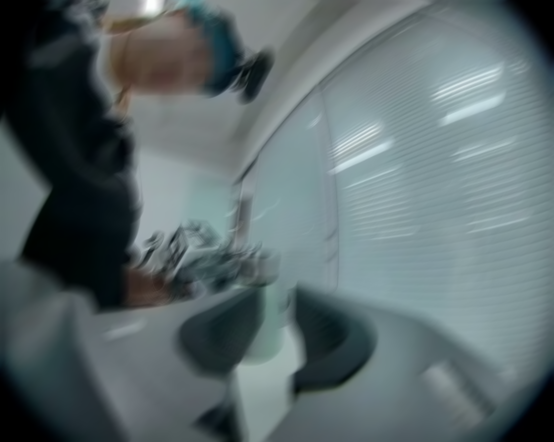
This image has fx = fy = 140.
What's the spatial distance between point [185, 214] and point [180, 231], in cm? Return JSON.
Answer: {"estimate_cm": 230.8}
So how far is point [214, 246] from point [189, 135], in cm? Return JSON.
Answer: {"estimate_cm": 317.1}
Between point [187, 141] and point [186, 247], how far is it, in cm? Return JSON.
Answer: {"estimate_cm": 307.8}
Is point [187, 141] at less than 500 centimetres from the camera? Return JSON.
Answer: {"estimate": true}
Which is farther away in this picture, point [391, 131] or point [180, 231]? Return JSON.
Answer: {"estimate": "point [391, 131]"}
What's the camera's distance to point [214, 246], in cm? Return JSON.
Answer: {"estimate_cm": 20.8}
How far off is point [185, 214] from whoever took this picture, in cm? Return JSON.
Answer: {"estimate_cm": 203.6}
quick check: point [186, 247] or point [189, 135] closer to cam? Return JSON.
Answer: {"estimate": "point [186, 247]"}
